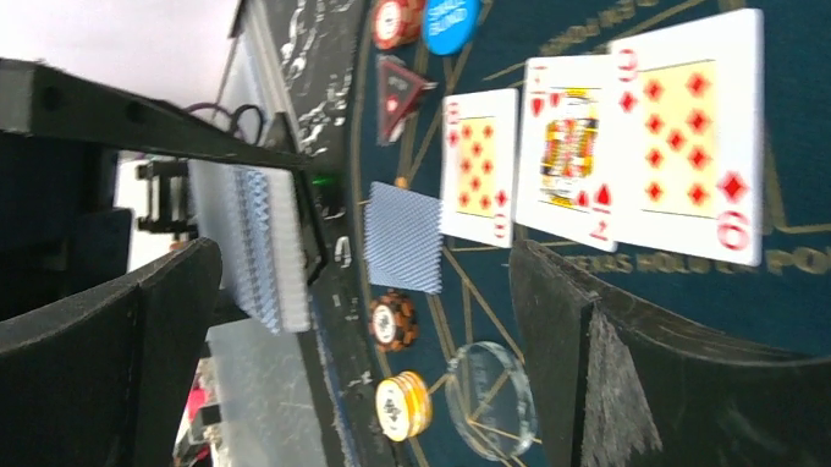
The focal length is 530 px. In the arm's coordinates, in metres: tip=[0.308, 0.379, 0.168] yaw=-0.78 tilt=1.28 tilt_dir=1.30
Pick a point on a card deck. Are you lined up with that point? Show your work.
Card deck: pixel (566, 150)
Spot straight below the gripper: (649, 246)
Gap right in the picture: about -0.038 m
Gap up in the picture: about 0.047 m
Picture right, in the arm's axes = (cos(yaw), sin(yaw)) = (cos(-0.78), sin(-0.78)) = (0.711, -0.703)
Picture up, in the arm's axes = (-sin(yaw), cos(yaw)) = (0.703, 0.711)
Move = gap right * picture right + gap up * picture up = -0.038 * (0.711, -0.703) + 0.047 * (0.703, 0.711) = (0.006, 0.060) m
Target = tip + move = (0.308, 0.379) + (0.006, 0.060) = (0.314, 0.439) m
Length of the move = sqrt(0.006^2 + 0.060^2) = 0.060 m
Lined up (within 0.02 m)? 0.060 >= 0.02, so no
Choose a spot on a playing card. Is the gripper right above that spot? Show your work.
Playing card: pixel (688, 198)
Spot straight below the gripper: (649, 246)
Gap right in the picture: about 0.020 m
Gap up in the picture: about 0.018 m
Picture right, in the arm's axes = (cos(yaw), sin(yaw)) = (cos(-0.78), sin(-0.78)) = (0.711, -0.703)
Picture up, in the arm's axes = (-sin(yaw), cos(yaw)) = (0.703, 0.711)
Move = gap right * picture right + gap up * picture up = 0.020 * (0.711, -0.703) + 0.018 * (0.703, 0.711) = (0.027, -0.001) m
Target = tip + move = (0.308, 0.379) + (0.027, -0.001) = (0.335, 0.378) m
Length of the move = sqrt(0.027^2 + (-0.001)^2) = 0.027 m
Lined up (within 0.02 m)? 0.027 >= 0.02, so no
